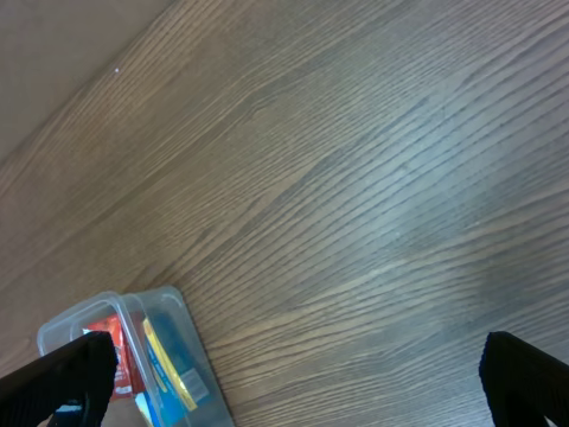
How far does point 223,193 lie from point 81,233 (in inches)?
9.24

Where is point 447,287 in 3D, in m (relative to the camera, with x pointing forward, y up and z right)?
(0.347, -0.068, 0.149)

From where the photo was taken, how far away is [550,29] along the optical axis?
1.004 ft

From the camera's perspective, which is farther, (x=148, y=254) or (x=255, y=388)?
(x=148, y=254)

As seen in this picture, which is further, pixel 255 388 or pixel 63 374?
pixel 255 388

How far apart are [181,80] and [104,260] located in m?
0.257

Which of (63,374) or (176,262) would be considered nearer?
(63,374)

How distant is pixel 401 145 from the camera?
0.358 meters

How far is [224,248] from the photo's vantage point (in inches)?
17.34

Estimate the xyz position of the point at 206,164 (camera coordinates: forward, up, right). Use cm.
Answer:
(44.5, 5.7, -8.9)

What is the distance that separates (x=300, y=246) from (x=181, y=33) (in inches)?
11.21

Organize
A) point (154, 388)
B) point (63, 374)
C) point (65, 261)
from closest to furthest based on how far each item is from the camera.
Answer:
point (63, 374), point (154, 388), point (65, 261)

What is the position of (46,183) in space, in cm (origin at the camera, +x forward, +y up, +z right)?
(55.5, 4.4, -34.1)

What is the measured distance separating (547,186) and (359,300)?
0.192m

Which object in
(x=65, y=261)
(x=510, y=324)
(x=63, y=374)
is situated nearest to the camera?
(x=63, y=374)

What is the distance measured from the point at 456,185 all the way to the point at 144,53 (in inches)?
15.47

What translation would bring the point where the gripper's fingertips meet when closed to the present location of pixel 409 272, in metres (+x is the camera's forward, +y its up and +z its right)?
(0.265, -0.021, 0.116)

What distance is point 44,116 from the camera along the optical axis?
540 mm

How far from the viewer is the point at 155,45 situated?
467 mm

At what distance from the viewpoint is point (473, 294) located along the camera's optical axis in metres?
0.338

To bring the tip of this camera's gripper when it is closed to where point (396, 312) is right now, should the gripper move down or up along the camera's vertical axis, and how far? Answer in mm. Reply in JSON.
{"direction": "down", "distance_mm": 60}

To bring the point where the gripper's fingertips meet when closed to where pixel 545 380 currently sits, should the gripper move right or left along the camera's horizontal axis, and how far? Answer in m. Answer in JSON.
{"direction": "right", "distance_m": 0.046}

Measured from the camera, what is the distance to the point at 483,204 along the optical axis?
0.332 meters

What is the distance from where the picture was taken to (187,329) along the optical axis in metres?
0.459

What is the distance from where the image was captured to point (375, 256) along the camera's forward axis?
0.372 metres

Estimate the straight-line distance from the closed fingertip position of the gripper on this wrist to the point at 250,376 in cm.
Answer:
37.3

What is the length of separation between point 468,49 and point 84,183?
485mm
